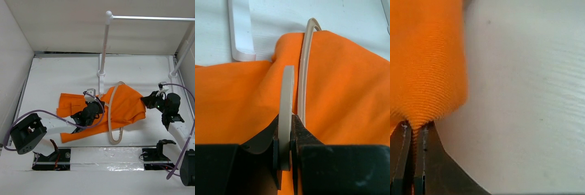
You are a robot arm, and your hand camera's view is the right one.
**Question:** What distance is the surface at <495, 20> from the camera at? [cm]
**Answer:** 28.5 cm.

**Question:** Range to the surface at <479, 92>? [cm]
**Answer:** 27.3 cm.

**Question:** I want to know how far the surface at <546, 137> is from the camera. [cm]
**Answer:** 25.1 cm.

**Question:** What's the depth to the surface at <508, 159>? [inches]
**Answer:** 10.0 in.

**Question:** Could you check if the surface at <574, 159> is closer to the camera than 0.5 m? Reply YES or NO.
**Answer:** YES.

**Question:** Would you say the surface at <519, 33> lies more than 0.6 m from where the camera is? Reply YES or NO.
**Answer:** NO.

